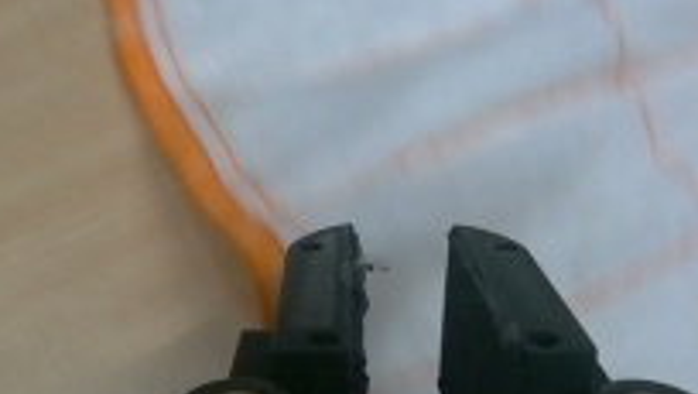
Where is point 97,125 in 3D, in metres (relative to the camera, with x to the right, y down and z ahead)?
(-0.055, -0.016, 0.163)

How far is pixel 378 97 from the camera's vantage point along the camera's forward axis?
16.8 centimetres

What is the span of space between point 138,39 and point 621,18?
11.4 centimetres

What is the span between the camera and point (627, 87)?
0.170 meters

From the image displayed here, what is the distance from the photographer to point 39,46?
0.176m

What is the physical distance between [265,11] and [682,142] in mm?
99

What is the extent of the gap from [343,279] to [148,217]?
7.2 cm

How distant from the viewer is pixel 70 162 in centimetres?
15.8

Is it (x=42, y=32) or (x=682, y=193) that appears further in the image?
(x=42, y=32)

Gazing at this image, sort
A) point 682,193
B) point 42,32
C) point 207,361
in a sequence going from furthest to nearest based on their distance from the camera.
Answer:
point 42,32 → point 682,193 → point 207,361

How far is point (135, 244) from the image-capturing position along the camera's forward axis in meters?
0.147

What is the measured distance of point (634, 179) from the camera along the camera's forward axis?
0.157 metres

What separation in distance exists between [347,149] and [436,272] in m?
0.038

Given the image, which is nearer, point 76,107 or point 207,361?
point 207,361

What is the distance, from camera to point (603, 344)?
0.137 metres

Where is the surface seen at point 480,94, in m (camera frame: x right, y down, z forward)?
(0.029, -0.022, 0.168)

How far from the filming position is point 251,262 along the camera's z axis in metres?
0.145
